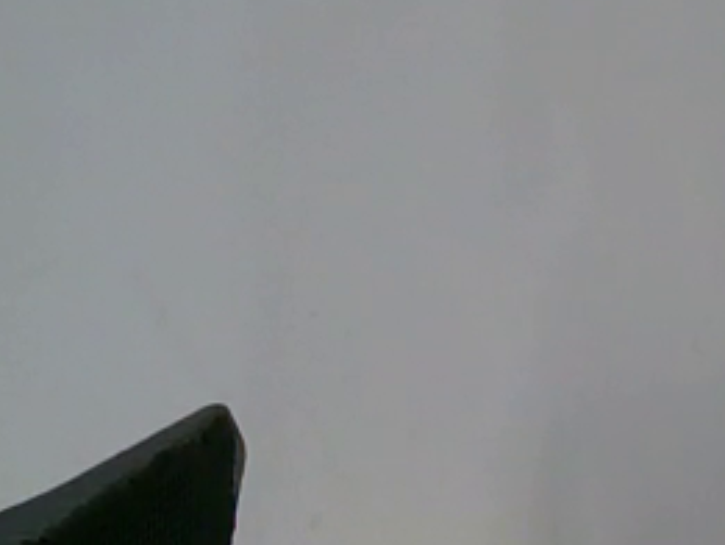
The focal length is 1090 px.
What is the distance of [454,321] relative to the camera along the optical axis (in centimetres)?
37.9

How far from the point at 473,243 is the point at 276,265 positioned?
9.1 cm

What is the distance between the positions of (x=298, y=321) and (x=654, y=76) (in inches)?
6.31

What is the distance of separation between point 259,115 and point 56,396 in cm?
14.8

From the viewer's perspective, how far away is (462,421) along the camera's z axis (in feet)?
1.184

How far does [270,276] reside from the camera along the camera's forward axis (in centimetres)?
44.3

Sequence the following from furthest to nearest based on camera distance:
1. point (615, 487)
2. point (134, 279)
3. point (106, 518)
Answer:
1. point (134, 279)
2. point (615, 487)
3. point (106, 518)

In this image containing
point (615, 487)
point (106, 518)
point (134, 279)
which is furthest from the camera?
point (134, 279)

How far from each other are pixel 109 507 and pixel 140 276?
1.271ft

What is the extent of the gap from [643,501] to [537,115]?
0.495 feet

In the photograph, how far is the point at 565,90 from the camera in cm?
38.8

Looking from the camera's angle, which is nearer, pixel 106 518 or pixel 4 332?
pixel 106 518

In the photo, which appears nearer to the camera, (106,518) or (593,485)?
(106,518)

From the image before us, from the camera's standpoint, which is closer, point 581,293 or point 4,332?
point 581,293

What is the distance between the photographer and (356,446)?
0.384 meters

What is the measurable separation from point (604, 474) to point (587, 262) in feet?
0.242

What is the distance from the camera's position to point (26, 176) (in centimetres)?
57.5

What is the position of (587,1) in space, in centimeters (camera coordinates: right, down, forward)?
(8.3, -10.0, 39.8)

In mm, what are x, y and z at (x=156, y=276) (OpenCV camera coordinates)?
(-85, 1, 484)

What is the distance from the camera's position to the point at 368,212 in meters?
0.424

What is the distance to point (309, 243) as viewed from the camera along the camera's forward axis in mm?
437

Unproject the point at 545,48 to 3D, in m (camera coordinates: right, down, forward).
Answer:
(0.068, -0.083, 0.401)

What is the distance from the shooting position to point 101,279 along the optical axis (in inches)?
19.90
